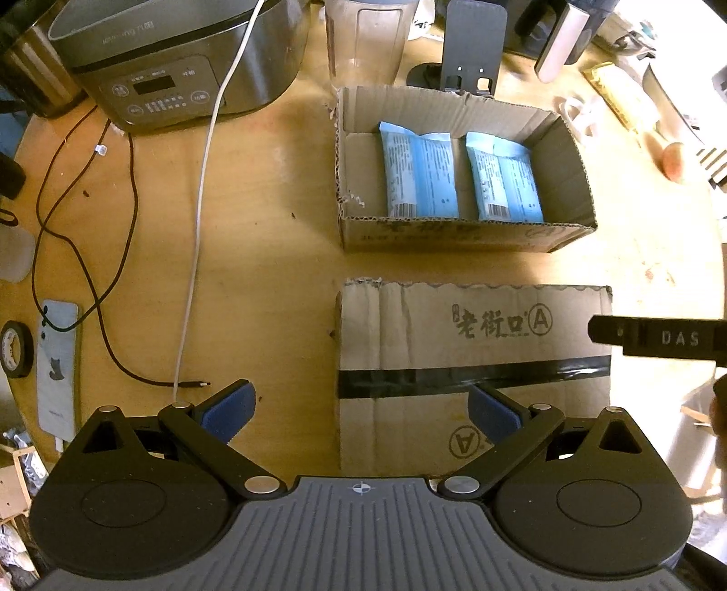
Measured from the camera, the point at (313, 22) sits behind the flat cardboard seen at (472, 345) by 12.4 centimetres.
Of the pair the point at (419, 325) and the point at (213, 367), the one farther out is the point at (213, 367).
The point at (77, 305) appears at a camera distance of 26.4 centimetres.
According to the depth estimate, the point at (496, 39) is 23.1 centimetres from the camera.
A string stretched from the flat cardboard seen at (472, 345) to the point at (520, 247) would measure 13.9 centimetres.
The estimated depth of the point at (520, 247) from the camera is 29.2 centimetres.
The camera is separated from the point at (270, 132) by 30.7 centimetres.
